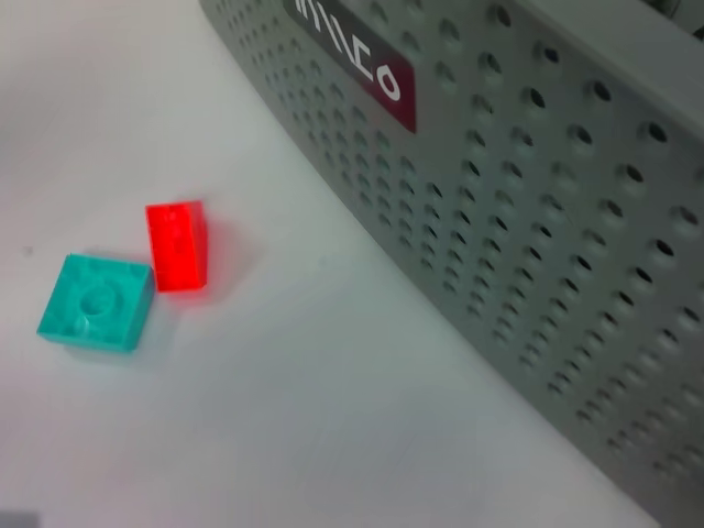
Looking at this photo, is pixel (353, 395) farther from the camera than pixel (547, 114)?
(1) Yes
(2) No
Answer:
1
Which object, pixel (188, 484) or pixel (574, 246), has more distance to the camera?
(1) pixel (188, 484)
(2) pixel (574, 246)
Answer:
1
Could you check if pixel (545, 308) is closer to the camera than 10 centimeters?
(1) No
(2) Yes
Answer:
1
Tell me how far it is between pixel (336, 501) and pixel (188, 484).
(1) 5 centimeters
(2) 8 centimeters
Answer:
1
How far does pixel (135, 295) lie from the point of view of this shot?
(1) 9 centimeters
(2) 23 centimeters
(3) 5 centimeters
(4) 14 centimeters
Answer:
2
